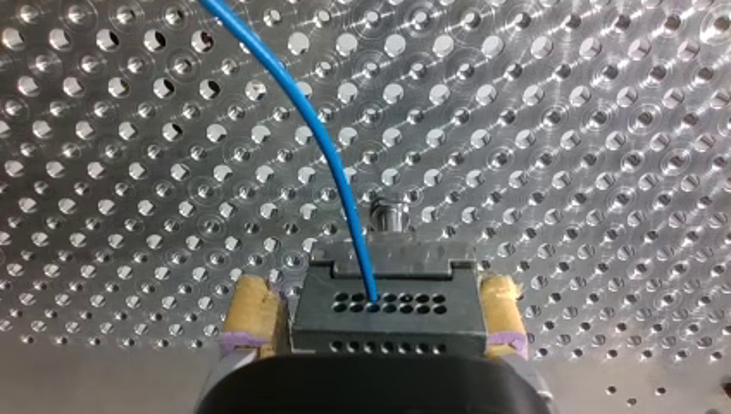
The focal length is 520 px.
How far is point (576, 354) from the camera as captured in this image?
0.988 feet

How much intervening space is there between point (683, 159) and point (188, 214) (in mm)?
235

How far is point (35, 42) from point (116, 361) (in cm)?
18.5

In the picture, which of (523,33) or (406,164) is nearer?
(523,33)

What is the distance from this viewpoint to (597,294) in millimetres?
277

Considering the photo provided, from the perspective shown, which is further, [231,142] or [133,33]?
[231,142]

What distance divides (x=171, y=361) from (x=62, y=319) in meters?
0.064

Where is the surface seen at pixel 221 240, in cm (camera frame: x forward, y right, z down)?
(26.6, -7.5, 1.0)

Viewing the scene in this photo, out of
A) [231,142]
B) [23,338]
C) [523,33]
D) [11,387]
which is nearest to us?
[523,33]

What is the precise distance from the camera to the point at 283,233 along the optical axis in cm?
26.3

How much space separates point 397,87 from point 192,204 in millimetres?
115

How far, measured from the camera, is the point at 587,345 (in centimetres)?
29.5

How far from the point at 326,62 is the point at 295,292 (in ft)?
0.415

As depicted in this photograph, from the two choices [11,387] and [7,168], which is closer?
[7,168]

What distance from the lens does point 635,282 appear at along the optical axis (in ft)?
0.893

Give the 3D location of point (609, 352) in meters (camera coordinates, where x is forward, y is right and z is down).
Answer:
(0.300, 0.139, 0.076)

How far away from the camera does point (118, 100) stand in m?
0.230

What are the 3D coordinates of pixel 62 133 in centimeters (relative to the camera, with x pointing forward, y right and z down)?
(23.9, -14.0, -4.0)

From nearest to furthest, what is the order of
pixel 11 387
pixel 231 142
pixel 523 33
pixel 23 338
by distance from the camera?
1. pixel 523 33
2. pixel 231 142
3. pixel 23 338
4. pixel 11 387

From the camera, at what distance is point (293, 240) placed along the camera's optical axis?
0.868 ft

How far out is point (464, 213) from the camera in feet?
0.836

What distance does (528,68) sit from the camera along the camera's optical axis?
21.8cm

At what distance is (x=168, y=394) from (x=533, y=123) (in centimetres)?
26.7
